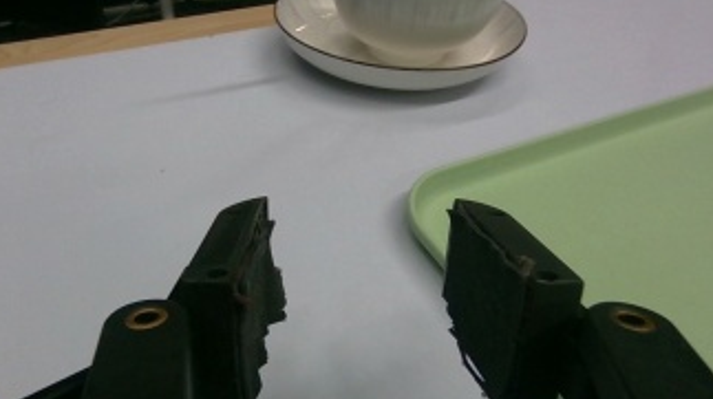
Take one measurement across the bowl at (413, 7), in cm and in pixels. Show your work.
Actual span ≈ 9.9 cm
Edges: (338, 12), (495, 12)
Apparent span = 495 - 338 = 157 px
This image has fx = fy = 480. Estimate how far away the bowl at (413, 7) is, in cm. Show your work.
Distance = focal length · actual span / apparent span = 480 · 9.9 / 157 = 30.3 cm
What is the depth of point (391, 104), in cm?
31.3
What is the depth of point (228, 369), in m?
0.079
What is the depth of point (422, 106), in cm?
31.2
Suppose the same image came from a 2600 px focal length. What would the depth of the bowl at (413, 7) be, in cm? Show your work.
Distance = focal length · actual span / apparent span = 2600 · 9.9 / 157 = 163.9 cm
